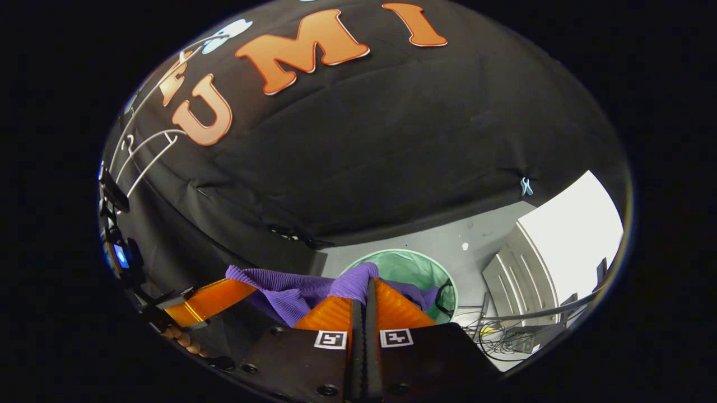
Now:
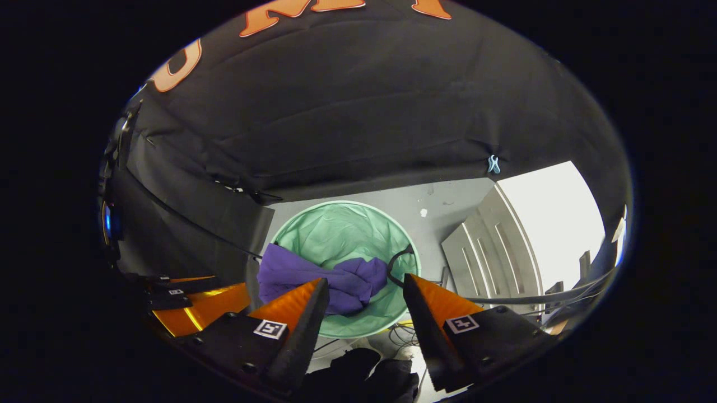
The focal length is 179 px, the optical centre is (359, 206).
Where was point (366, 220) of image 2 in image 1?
[412, 262]
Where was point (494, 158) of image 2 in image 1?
[525, 180]
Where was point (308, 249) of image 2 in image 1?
hidden
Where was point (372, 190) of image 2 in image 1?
[417, 231]
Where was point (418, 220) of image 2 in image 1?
[461, 254]
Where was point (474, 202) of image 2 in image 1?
[508, 230]
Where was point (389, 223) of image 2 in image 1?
[431, 263]
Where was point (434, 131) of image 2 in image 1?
[464, 170]
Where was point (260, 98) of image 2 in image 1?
[307, 161]
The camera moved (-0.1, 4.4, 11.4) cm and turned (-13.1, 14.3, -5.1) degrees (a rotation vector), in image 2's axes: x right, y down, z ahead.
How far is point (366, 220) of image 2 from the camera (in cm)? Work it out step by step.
In image 1: (412, 262)
Lens distortion: too large to triangulate
Depth by eye ≈ 53.7 cm
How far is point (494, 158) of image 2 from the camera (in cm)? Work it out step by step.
In image 1: (525, 180)
Lens distortion: too large to triangulate
Depth by eye ≈ 90.3 cm
